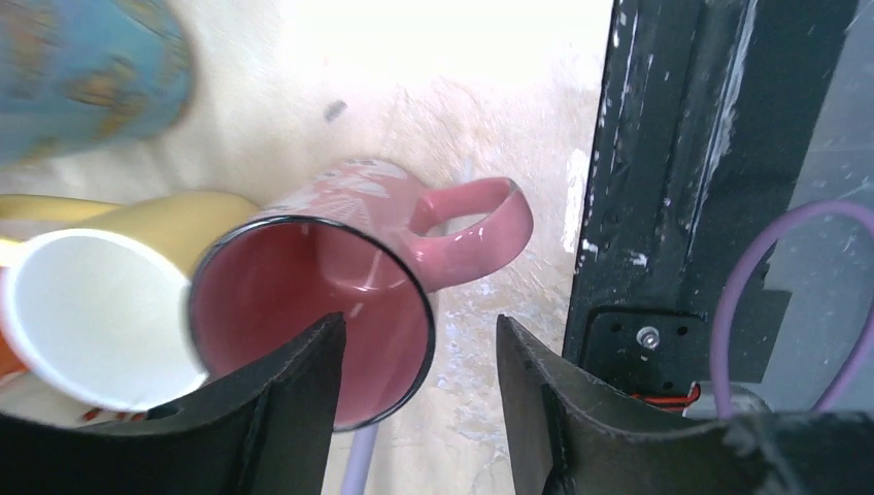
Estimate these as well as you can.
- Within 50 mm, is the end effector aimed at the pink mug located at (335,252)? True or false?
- false
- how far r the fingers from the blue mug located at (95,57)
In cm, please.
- It measures 15.8 cm.
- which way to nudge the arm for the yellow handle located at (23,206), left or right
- Left, as far as I can tell.
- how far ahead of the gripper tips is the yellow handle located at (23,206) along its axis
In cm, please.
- The yellow handle located at (23,206): 5.8 cm.
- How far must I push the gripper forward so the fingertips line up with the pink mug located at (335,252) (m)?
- It's 0.092 m.
